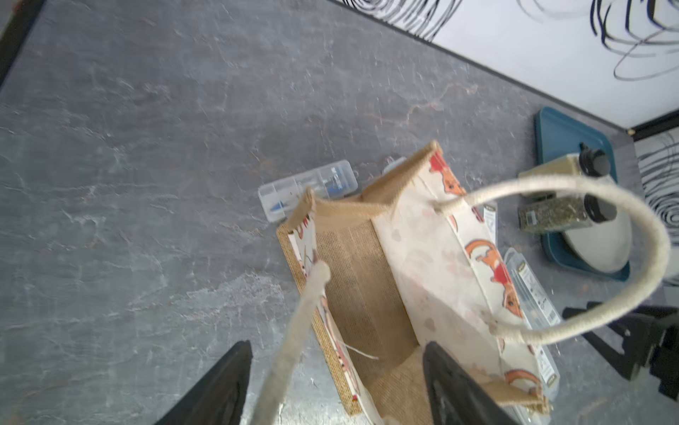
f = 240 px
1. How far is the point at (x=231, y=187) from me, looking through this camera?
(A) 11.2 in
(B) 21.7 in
A
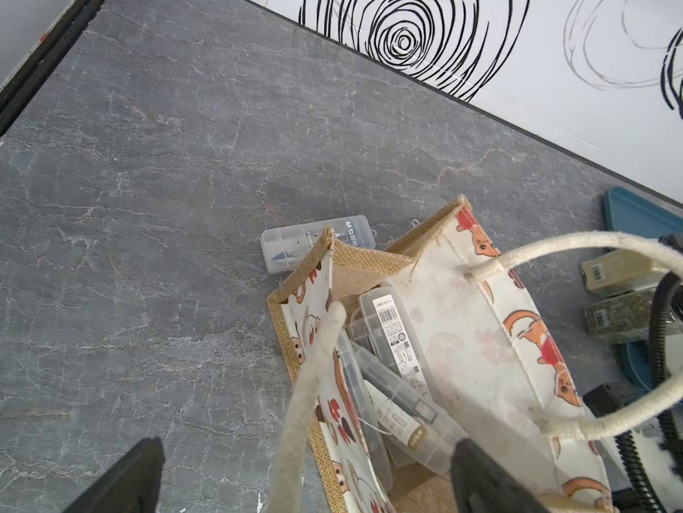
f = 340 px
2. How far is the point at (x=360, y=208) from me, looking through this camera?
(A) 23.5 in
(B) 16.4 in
B
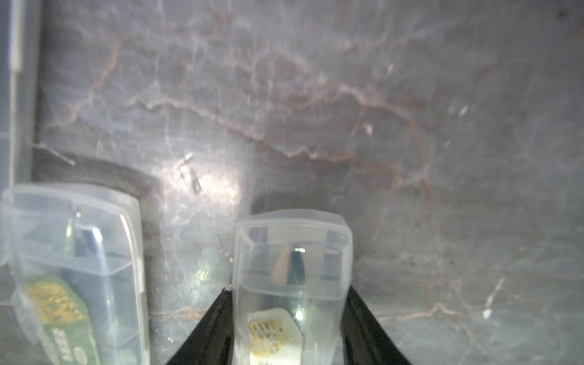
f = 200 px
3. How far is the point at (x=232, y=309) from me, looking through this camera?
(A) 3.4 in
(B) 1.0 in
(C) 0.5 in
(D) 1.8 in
A
